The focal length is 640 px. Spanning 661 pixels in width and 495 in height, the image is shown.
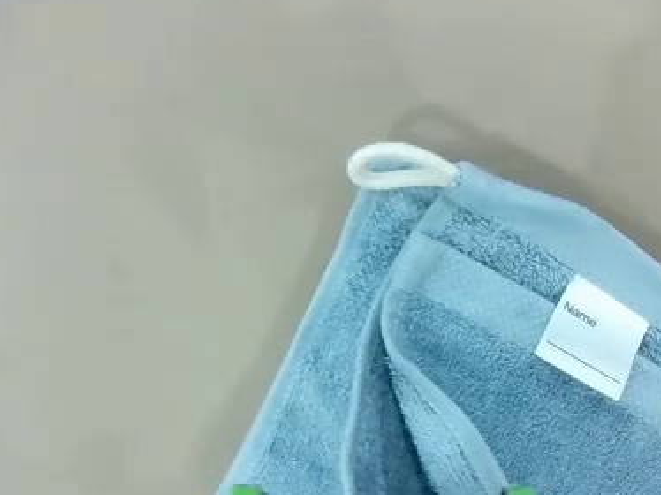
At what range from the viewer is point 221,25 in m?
0.22

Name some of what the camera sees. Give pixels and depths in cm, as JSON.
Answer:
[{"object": "white label", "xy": [591, 336], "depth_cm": 18.7}]

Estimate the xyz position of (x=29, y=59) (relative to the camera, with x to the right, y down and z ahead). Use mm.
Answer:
(-123, -79, 235)

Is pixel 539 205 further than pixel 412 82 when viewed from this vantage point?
No

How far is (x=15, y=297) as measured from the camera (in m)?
0.25

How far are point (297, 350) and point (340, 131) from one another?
76mm

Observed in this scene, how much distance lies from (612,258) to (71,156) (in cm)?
19.9

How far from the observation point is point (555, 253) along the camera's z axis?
190mm

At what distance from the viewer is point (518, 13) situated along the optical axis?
0.649 feet

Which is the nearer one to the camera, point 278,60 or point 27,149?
point 278,60

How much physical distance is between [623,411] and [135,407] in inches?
7.26

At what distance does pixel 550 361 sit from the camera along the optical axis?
19.0 cm

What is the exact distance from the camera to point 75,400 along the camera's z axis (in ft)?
0.83

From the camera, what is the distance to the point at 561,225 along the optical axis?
0.19m

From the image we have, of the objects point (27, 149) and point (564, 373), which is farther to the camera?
point (27, 149)

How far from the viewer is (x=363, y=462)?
0.654 ft

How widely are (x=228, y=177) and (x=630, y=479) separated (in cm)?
17.3

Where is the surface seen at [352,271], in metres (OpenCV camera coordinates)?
(0.007, 0.008, 0.210)
